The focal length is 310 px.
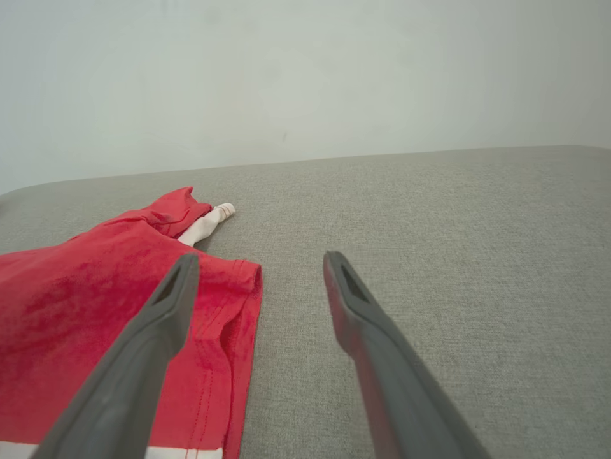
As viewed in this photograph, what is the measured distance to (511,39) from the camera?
20.34 inches

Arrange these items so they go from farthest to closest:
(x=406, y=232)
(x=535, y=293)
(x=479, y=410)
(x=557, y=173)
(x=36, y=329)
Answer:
(x=557, y=173), (x=406, y=232), (x=535, y=293), (x=36, y=329), (x=479, y=410)

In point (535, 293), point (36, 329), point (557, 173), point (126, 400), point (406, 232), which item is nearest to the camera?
point (126, 400)

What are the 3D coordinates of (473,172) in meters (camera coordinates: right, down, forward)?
(0.186, -0.063, 0.369)

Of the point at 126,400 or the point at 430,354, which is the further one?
the point at 430,354

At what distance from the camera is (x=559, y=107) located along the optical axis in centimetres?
55.2

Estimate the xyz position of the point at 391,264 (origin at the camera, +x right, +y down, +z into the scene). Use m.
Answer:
(0.065, 0.027, 0.242)

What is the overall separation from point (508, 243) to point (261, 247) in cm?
19.5

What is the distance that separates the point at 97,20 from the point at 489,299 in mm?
750

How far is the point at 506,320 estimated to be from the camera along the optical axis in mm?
196

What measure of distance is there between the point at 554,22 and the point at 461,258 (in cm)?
48.8

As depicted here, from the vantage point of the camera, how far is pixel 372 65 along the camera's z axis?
1.812ft

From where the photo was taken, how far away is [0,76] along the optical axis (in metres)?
0.620

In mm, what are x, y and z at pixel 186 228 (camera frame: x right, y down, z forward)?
(-99, -1, 253)

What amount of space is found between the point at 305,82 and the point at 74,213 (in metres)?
0.430

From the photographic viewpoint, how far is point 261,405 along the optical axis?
0.164 m

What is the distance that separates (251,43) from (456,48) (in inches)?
13.10

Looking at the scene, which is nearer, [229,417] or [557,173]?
[229,417]

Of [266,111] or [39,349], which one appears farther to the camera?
[266,111]

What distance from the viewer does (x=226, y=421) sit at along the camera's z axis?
0.155 metres

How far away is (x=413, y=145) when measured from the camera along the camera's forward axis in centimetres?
60.5

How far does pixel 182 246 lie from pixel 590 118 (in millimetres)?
680

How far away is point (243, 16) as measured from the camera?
0.536 metres
